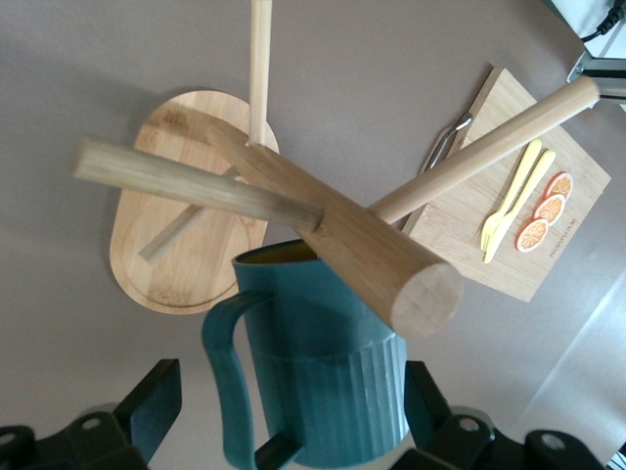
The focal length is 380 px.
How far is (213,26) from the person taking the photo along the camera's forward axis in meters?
0.307

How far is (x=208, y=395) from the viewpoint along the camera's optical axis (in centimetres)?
45.4

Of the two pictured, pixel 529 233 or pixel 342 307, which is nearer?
pixel 342 307

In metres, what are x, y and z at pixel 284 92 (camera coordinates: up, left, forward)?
(0.136, 0.030, 0.351)

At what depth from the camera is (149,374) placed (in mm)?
136

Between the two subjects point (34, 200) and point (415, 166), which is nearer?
point (34, 200)

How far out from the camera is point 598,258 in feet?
2.336

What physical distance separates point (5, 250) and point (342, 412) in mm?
311

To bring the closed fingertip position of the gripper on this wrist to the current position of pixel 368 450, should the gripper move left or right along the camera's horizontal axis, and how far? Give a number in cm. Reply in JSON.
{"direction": "right", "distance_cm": 3.3}

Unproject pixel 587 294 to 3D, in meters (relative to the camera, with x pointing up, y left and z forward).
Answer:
(-0.110, -0.541, 0.750)

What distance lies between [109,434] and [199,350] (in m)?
0.338

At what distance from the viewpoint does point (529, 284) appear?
623mm

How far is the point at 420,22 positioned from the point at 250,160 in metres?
0.280

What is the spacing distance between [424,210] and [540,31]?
0.250 m

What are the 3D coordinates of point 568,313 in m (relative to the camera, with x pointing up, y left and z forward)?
(-0.149, -0.506, 0.752)

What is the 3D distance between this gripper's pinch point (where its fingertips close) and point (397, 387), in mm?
46

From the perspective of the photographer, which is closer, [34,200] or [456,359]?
[34,200]

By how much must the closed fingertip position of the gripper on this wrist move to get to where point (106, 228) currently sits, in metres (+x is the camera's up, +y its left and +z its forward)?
(0.072, 0.175, 0.169)

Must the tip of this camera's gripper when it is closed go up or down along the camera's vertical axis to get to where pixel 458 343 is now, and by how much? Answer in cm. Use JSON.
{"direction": "down", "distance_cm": 11.1}

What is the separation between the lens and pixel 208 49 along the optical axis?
1.023 feet

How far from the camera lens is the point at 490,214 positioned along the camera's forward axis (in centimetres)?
51.2

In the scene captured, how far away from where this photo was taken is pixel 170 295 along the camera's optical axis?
374 mm

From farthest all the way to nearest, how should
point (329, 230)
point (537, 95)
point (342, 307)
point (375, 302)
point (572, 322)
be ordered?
point (572, 322)
point (537, 95)
point (342, 307)
point (329, 230)
point (375, 302)

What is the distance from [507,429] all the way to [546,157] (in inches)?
25.44

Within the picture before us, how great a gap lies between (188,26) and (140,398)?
28.7 centimetres

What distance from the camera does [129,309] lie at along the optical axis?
372 millimetres

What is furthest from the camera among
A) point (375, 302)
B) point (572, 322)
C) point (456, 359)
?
point (572, 322)
